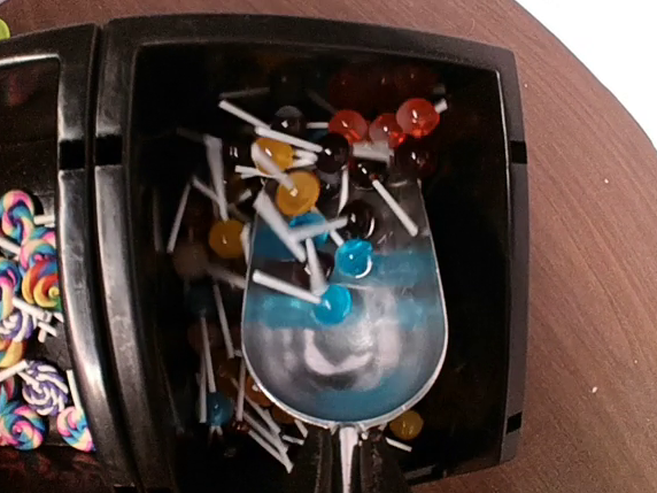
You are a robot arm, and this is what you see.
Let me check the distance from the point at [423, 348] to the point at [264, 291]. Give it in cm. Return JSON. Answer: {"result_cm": 4.8}
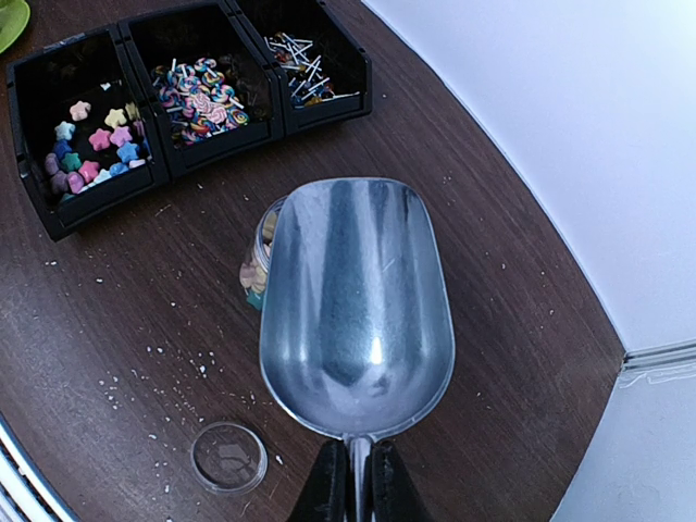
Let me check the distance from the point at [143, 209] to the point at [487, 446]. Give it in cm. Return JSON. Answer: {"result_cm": 44.9}
